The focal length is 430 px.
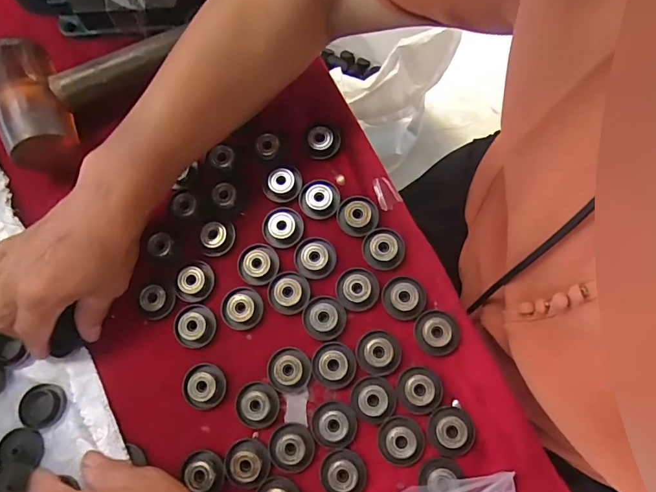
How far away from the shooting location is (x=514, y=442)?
304 millimetres

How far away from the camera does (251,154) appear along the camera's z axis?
368 millimetres

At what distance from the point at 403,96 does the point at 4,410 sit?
0.625 m

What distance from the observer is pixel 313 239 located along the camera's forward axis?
0.348 m

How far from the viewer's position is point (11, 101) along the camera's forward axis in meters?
0.336

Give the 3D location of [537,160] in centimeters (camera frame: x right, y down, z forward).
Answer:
(13.1, -5.4, 27.2)

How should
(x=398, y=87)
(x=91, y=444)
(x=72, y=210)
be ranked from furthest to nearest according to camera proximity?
(x=398, y=87)
(x=91, y=444)
(x=72, y=210)

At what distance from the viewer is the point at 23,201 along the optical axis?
1.212ft

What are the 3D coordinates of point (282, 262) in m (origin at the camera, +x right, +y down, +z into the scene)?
(-0.037, 0.013, 0.346)

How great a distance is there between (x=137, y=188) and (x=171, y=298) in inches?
3.93

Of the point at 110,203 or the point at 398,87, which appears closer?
the point at 110,203

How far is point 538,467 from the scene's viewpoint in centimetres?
29.9

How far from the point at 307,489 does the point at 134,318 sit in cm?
18.6

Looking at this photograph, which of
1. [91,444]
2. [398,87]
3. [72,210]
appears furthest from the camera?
[398,87]

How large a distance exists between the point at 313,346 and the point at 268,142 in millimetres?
171

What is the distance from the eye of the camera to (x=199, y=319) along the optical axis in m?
0.333

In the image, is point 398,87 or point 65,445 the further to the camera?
point 398,87

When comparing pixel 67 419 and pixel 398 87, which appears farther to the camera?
pixel 398 87

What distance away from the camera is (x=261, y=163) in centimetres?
36.6

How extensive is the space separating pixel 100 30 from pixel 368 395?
0.395 metres

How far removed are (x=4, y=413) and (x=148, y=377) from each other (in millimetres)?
116

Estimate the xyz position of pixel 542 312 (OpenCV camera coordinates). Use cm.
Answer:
(15.2, 4.7, 30.7)

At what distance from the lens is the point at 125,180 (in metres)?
0.278
